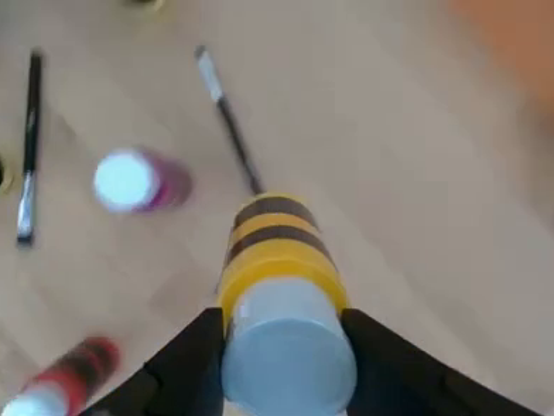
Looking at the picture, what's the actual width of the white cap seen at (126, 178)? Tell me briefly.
The breadth of the white cap seen at (126, 178) is about 0.030m.
